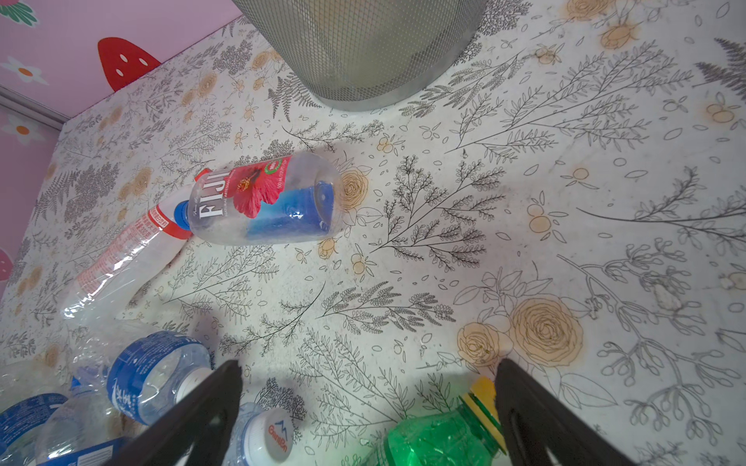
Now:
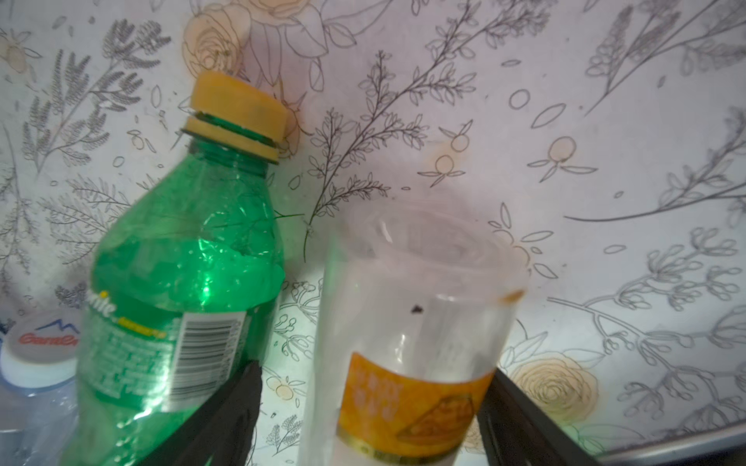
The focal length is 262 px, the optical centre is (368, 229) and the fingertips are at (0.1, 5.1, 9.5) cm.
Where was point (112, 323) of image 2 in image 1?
out of view
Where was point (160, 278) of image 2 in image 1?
out of view
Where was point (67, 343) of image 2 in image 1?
[282, 446]
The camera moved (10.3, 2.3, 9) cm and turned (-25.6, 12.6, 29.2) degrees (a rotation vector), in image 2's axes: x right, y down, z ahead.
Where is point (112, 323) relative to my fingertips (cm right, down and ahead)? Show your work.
Match in image 1: out of view, so can't triangulate
Depth by eye ≈ 7.5 cm
Right of the camera = (x − centre x) × depth ÷ focal length = (112 − 368) × 7.5 ÷ 262 = -7.3 cm
Down from the camera = (y − centre y) × depth ÷ focal length = (323 − 229) × 7.5 ÷ 262 = 2.7 cm
From the fingertips = (right, down, depth) − fingertips = (-7.3, 2.7, 7.5) − (0.1, 5.1, 9.5) = (-7.4, -2.4, -2.0) cm
Would the fingertips close on that exact spot? no
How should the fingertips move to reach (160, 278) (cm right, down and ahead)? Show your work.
Match in image 1: out of view, so can't triangulate
Depth by eye ≈ 7.8 cm
Right of the camera = (x − centre x) × depth ÷ focal length = (160 − 368) × 7.8 ÷ 262 = -6.2 cm
Down from the camera = (y − centre y) × depth ÷ focal length = (278 − 229) × 7.8 ÷ 262 = 1.5 cm
From the fingertips = (right, down, depth) − fingertips = (-6.2, 1.5, 7.8) − (0.1, 5.1, 9.5) = (-6.3, -3.6, -1.7) cm
Would the fingertips close on that exact spot? no
